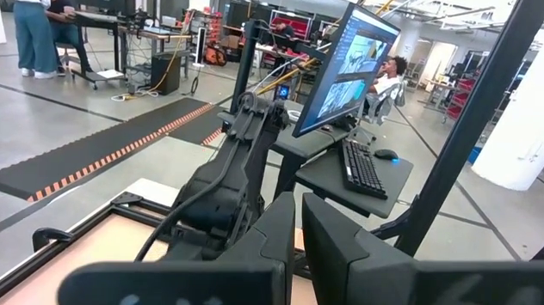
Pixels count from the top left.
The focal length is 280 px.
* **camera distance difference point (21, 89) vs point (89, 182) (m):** 1.3
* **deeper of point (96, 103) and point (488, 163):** point (488, 163)
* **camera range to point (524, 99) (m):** 3.7
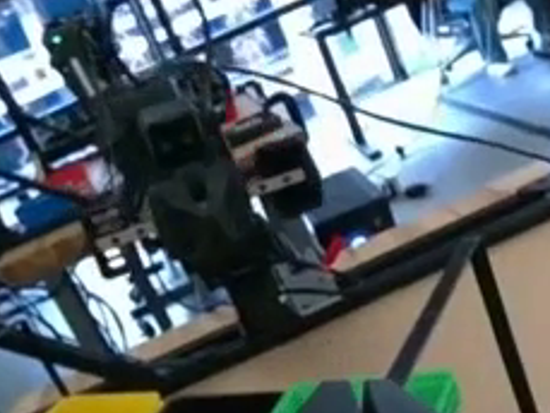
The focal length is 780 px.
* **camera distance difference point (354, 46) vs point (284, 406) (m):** 4.0
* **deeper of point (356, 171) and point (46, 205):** point (356, 171)
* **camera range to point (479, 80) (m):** 5.1
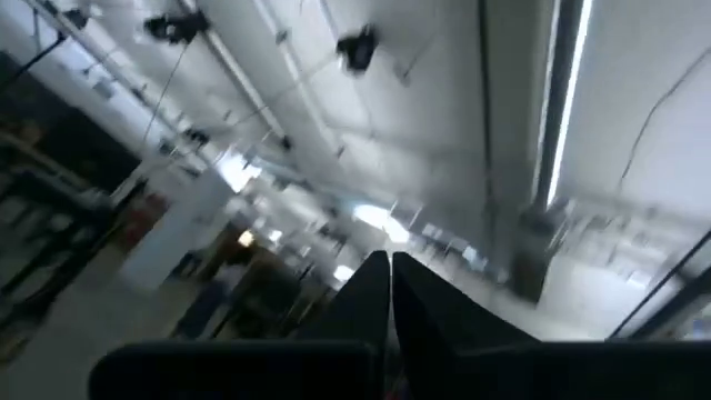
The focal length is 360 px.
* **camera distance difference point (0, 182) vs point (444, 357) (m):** 2.2
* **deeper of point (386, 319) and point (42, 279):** point (42, 279)
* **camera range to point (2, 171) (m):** 2.2
